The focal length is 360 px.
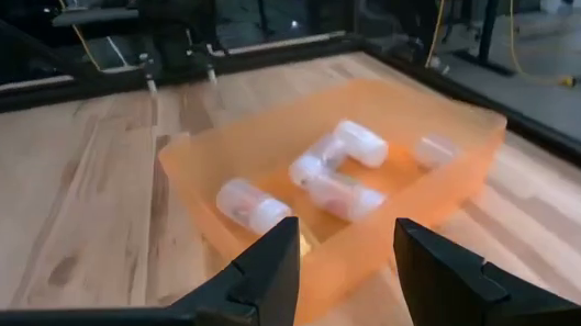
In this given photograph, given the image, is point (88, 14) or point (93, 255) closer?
point (93, 255)

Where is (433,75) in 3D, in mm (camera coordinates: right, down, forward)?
(230, -141, 557)

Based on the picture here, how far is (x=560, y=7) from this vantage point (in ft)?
14.498

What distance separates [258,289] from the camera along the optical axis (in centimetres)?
6.4

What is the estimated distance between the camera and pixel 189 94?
0.621 metres

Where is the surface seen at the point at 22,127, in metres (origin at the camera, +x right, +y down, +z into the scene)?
(-0.410, -0.054, 0.577)

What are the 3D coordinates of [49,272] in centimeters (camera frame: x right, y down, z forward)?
(-19.2, 8.8, 29.6)

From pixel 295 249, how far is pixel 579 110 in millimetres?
3021

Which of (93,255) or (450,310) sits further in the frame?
(93,255)

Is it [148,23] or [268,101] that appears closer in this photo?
[268,101]

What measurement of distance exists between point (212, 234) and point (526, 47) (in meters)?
4.251

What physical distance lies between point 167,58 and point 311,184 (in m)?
0.467

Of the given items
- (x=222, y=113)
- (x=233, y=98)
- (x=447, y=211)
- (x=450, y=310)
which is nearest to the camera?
(x=450, y=310)

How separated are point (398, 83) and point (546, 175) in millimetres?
292

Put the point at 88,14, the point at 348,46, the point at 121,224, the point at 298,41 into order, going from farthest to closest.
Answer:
1. the point at 88,14
2. the point at 298,41
3. the point at 348,46
4. the point at 121,224

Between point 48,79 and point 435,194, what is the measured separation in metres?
0.754

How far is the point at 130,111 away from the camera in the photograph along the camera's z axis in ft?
1.923

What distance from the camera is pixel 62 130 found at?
1.813 feet

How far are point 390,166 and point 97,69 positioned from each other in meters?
0.582

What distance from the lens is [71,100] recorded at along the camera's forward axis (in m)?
0.663

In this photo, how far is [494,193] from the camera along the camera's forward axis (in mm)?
312

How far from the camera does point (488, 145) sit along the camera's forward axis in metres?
0.276

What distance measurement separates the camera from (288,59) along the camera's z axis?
2.411 ft
